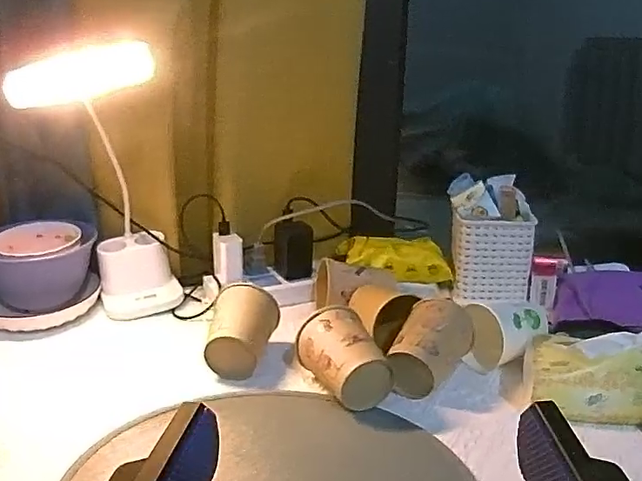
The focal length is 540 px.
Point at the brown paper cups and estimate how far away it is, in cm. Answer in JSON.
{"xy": [357, 342], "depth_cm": 46.4}
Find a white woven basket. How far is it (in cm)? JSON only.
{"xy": [492, 242], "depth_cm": 65.1}
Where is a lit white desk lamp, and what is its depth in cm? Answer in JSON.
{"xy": [83, 76], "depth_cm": 44.3}
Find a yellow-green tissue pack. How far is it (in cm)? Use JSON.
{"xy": [592, 381], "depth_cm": 43.5}
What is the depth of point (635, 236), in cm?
100.9
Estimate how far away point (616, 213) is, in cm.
97.3
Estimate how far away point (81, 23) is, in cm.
51.6
